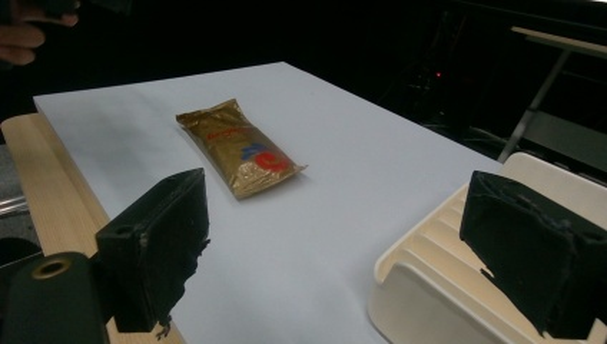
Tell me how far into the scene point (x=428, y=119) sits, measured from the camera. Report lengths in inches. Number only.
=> 82.3
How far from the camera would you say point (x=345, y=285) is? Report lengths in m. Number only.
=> 0.271
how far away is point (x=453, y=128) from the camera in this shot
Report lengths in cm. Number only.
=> 195.0
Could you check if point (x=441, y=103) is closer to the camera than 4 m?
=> Yes.
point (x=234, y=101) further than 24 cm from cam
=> Yes.
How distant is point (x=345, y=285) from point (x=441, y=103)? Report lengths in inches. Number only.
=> 81.1
